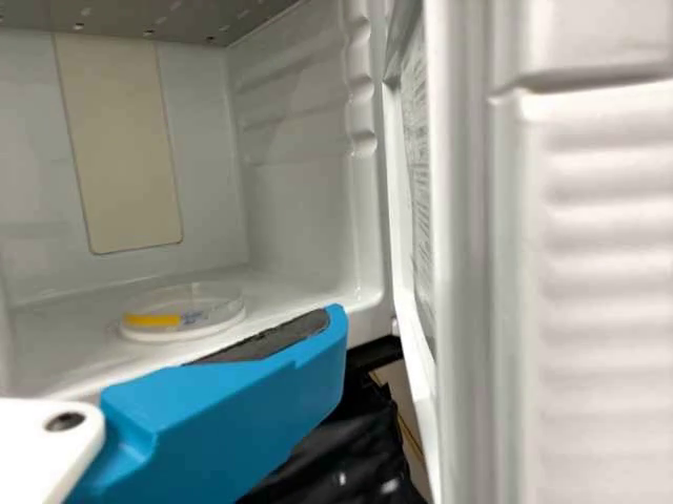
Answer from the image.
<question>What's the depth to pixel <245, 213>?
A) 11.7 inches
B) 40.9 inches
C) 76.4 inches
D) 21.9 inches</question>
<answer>D</answer>
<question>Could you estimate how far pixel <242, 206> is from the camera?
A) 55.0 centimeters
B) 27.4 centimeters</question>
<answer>A</answer>
